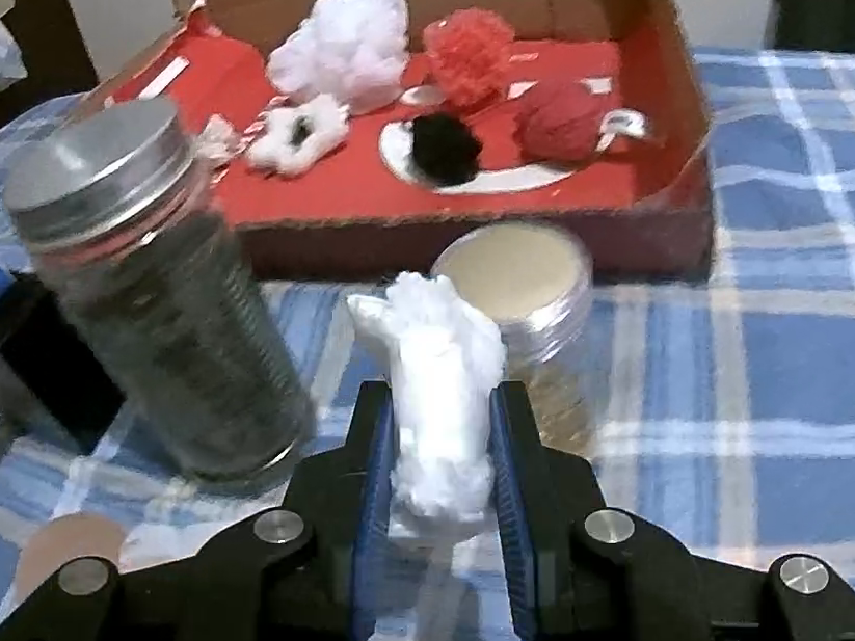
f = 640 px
Query: Would placing the white cotton wad at (347,52) require more free space than placing the black pompom at (445,145)?
Result: yes
Query: If an opening were sized for the black pompom at (445,145) but the white cotton wad at (347,52) needed to pass through, would it be too wide or too narrow?
Result: too narrow
